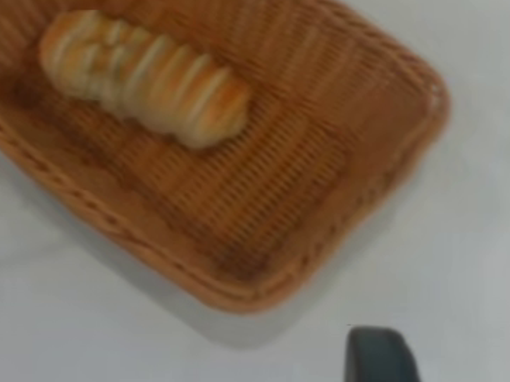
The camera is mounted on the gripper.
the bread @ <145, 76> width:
5.9 cm
